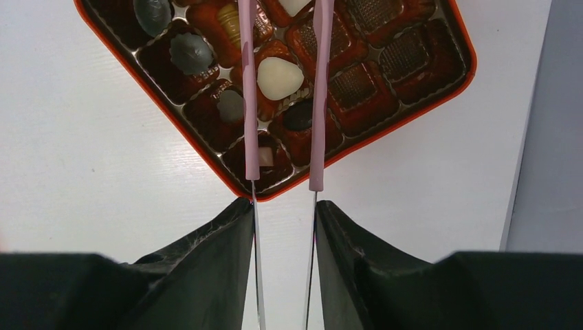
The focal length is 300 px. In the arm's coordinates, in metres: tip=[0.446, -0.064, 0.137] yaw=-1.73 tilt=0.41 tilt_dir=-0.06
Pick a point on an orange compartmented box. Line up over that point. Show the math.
Orange compartmented box: pixel (403, 55)
Where the gripper would land: (290, 138)
Gap right in the picture: about 0.074 m
Gap up in the picture: about 0.062 m
Picture right, in the arm's axes = (cos(yaw), sin(yaw)) = (cos(-1.73), sin(-1.73)) = (-0.159, -0.987)
Picture up, in the arm's axes = (-sin(yaw), cos(yaw)) = (0.987, -0.159)
Move = gap right * picture right + gap up * picture up = 0.074 * (-0.159, -0.987) + 0.062 * (0.987, -0.159) = (0.049, -0.083) m
Goal = tip + move = (0.446, -0.064) + (0.049, -0.083) = (0.495, -0.147) m
Length of the move = sqrt(0.049^2 + (-0.083)^2) = 0.096 m
Lined up to begin with (within 0.02 m)? 0.096 >= 0.02, so no
